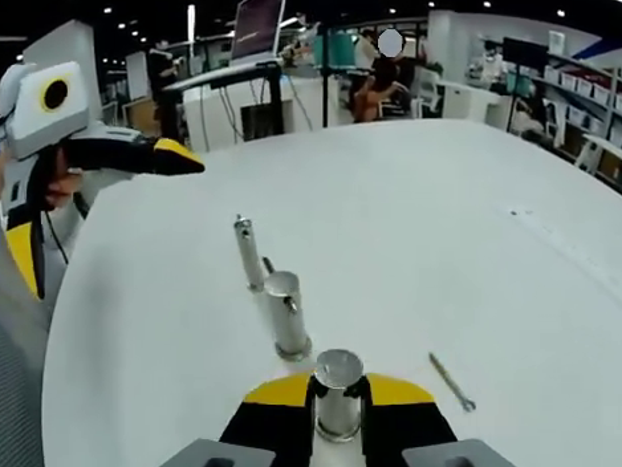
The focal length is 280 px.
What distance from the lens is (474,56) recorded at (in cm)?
357.9

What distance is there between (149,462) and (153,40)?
18.419ft

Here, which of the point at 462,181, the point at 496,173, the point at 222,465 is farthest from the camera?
the point at 496,173

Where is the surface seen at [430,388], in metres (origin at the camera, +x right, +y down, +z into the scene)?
(0.076, 0.099, 0.150)

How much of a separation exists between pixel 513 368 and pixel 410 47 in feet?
19.064

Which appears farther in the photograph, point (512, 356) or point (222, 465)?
point (512, 356)

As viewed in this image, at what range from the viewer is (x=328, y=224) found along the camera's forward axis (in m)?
0.307

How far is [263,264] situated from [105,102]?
16.112 ft

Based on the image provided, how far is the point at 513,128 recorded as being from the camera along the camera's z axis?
2950 millimetres

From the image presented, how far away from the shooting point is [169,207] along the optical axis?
364mm

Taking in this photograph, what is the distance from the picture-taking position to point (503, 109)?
2.859m

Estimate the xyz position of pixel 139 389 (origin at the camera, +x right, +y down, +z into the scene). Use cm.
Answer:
(-12.5, 10.8, 15.1)

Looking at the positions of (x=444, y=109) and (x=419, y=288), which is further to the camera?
(x=444, y=109)

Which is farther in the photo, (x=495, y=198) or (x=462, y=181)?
(x=462, y=181)

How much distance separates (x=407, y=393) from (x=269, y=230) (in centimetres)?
24.1

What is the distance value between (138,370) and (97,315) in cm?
9.1

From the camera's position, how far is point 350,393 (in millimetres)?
99

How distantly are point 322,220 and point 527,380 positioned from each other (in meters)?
0.257

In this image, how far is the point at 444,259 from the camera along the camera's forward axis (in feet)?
0.827

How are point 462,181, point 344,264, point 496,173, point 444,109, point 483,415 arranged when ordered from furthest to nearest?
1. point 444,109
2. point 496,173
3. point 462,181
4. point 344,264
5. point 483,415

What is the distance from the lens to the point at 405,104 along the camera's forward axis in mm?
2269

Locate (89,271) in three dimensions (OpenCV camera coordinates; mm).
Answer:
(-267, 40, 258)

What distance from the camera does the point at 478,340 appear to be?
17.4cm
